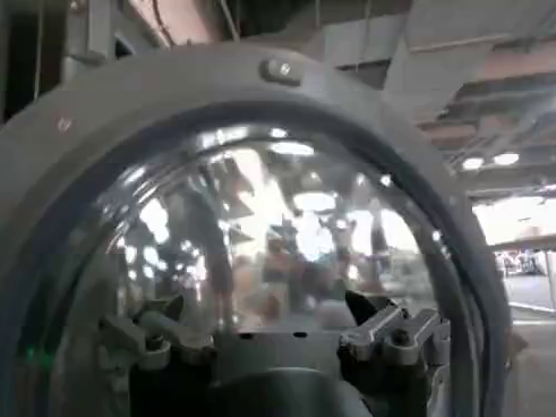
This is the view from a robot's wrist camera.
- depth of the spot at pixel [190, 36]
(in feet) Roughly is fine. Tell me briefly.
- Looks like 12ft.
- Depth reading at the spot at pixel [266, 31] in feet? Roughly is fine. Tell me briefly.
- It's 18ft away.
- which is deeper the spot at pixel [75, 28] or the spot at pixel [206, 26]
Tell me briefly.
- The spot at pixel [206, 26] is farther.
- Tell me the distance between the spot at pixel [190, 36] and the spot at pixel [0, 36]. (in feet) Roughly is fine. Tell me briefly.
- ~12ft
